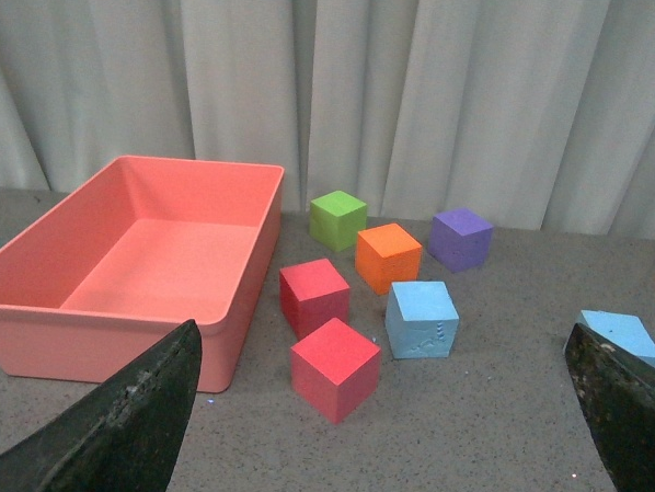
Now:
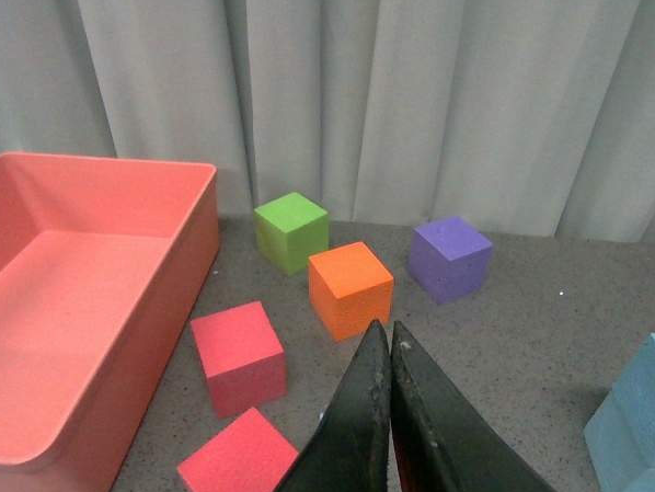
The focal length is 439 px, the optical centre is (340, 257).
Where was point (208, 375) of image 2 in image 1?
[300, 300]
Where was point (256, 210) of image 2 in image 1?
[312, 202]
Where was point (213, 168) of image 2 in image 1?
[281, 168]
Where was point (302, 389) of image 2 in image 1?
[357, 323]
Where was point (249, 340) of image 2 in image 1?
[324, 280]
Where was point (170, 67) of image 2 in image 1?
[248, 93]
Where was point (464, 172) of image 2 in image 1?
[470, 176]
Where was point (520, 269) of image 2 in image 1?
[514, 250]
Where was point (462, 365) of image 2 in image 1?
[473, 311]
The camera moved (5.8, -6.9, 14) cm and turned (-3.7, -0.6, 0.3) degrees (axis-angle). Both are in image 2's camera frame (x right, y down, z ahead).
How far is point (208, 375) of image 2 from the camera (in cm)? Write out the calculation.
Same point in image 1: (300, 300)
Lens distortion: small
Without the rotation = (300, 300) rotated by (3.7, 0.6, -0.3) degrees = (305, 272)
Disparity in y = 272 - 375 = -103 px
Pixels from centre = 272 - 257 = 15 px
Depth = (focal length * move down - pixels from centre * move ahead) / disparity = (439 * (-6.9) - 15 * 14) / (-103) = (-3029.1 - 210) / (-103) = -3239.1 / (-103) = 31.4 cm
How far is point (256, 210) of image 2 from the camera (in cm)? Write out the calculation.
Same point in image 1: (312, 202)
Lens distortion: small
Without the rotation = (312, 202) rotated by (3.7, 0.6, -0.3) degrees = (316, 173)
Disparity in x = 316 - 256 = 60 px
Pixels from centre = 316 - 340 = -24 px
Depth = (focal length * move right - pixels from centre * move ahead) / disparity = (439 * 5.8 - (-24) * 14) / 60 = (2546.2 - (-336)) / 60 = 2882.2 / 60 = 48.0 cm
